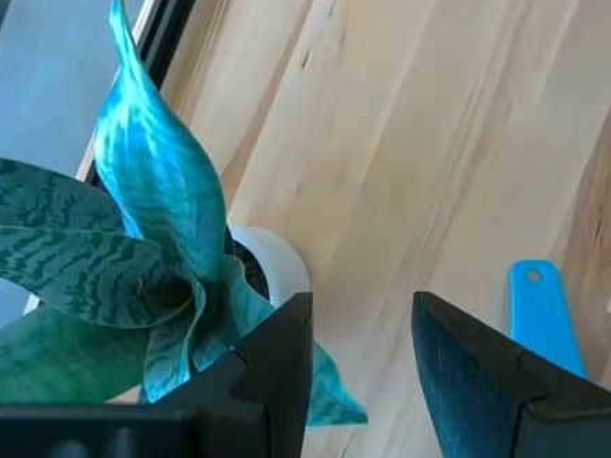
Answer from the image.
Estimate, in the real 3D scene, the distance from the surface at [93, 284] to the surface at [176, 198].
They're about 60 millimeters apart.
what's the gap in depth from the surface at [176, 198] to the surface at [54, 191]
41 millimeters behind.
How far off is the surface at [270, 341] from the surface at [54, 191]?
Estimated: 170 millimeters.
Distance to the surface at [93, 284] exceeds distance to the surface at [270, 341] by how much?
113 millimeters behind.
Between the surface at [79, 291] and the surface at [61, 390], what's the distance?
approx 45 millimeters
